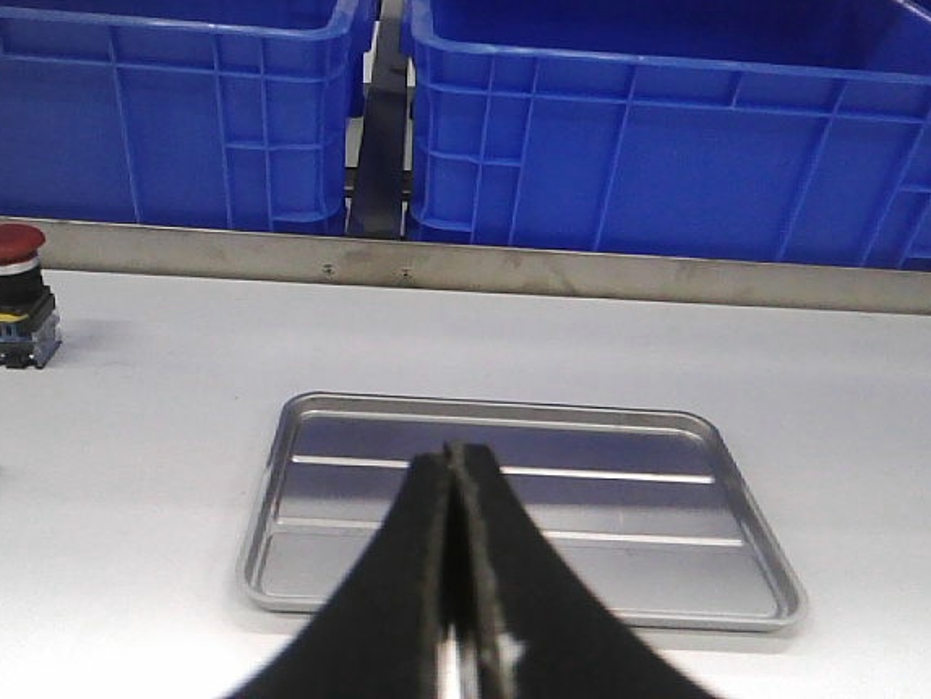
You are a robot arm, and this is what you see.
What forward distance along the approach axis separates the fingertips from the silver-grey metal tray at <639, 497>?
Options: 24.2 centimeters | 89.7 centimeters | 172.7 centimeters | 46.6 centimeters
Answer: 24.2 centimeters
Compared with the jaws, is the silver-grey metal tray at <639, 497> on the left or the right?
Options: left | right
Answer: right
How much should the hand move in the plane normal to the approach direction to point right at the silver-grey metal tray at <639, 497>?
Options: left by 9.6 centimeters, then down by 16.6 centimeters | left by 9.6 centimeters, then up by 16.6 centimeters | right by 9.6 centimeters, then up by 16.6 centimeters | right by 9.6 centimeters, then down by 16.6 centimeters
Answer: right by 9.6 centimeters, then down by 16.6 centimeters
